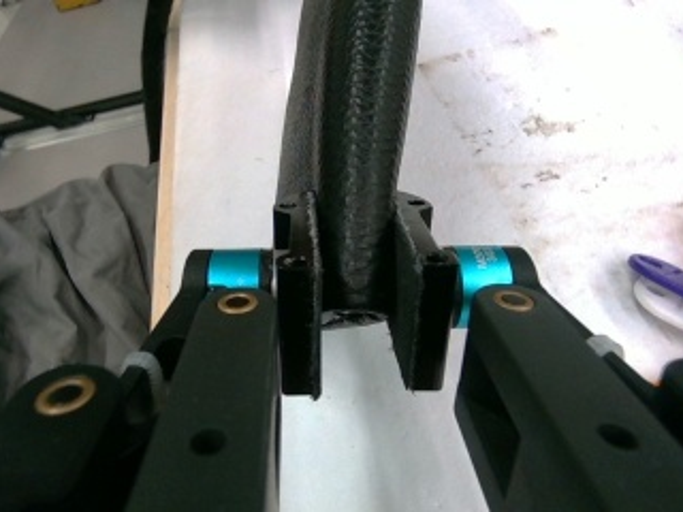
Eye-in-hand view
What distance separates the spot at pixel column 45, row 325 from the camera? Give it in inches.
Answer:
11.6 inches
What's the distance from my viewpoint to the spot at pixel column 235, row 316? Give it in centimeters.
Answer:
7.2 centimeters
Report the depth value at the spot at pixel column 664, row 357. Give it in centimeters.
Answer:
14.6 centimeters
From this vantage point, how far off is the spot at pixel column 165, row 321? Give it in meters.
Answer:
0.080 meters
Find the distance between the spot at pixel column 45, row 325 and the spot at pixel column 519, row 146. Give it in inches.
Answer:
11.9 inches
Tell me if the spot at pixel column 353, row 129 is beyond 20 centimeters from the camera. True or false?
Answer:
False
